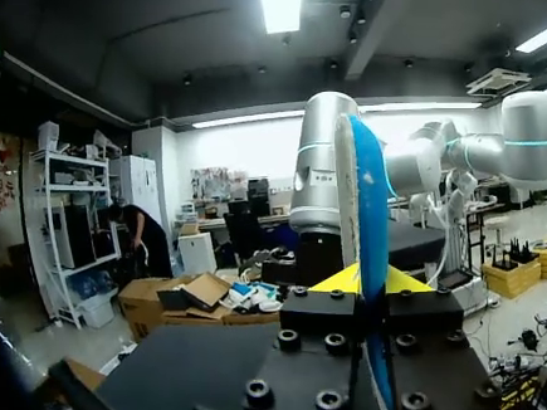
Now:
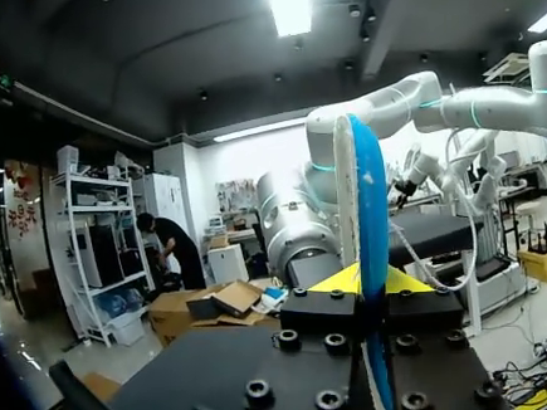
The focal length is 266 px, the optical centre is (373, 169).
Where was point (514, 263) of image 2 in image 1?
[477, 277]
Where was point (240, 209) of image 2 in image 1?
[213, 197]
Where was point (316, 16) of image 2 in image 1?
[305, 14]
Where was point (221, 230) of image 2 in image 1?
[193, 217]
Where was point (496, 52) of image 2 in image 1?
[481, 65]
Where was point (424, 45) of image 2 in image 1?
[410, 52]
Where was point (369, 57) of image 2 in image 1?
[354, 58]
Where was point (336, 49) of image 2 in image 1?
[322, 48]
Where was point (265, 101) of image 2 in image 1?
[247, 92]
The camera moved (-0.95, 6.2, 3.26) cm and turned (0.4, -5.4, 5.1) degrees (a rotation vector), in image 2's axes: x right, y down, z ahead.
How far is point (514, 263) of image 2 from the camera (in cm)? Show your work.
Match in image 1: (477, 277)
Lens distortion: too large to triangulate
Estimated depth ≈ 157.7 cm
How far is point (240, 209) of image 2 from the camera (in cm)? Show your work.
Match in image 1: (213, 197)
Lens distortion: too large to triangulate
Estimated depth ≈ 440.5 cm
